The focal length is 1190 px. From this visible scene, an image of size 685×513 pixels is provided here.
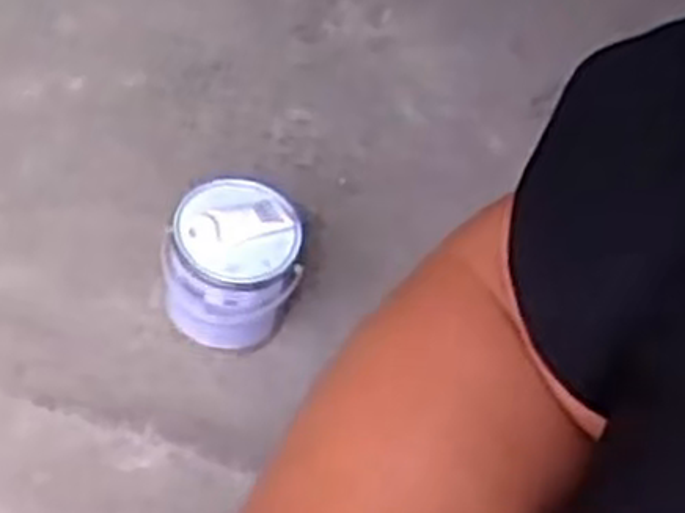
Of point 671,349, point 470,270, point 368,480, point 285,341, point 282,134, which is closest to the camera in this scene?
point 671,349

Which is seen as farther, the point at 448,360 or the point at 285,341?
the point at 285,341

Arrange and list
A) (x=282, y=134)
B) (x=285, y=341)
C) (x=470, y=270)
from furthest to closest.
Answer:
(x=282, y=134) > (x=285, y=341) > (x=470, y=270)

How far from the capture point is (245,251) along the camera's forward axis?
146.3 centimetres

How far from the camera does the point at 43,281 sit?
160.1 cm

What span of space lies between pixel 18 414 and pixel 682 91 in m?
1.230

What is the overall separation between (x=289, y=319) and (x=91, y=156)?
17.09 inches

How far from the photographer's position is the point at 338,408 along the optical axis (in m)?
0.368

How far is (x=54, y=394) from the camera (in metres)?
1.465

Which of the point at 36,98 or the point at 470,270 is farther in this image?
the point at 36,98

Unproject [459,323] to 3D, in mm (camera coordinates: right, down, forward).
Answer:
(37, 22, 383)

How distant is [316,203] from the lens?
1689mm

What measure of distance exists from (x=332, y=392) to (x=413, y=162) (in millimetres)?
1666

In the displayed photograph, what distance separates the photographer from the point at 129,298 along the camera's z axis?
1.580m

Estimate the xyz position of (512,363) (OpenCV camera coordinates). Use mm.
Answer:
(53, 33, 376)

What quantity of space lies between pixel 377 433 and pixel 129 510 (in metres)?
1.112

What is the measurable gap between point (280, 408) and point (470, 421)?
3.836 feet

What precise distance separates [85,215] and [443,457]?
55.73 inches

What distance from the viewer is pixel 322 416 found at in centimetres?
36.7

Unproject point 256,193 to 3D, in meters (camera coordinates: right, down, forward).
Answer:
(-0.109, -0.080, 1.507)

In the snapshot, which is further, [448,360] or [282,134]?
[282,134]

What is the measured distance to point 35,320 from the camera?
156.2 cm

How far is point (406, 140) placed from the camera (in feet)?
6.613
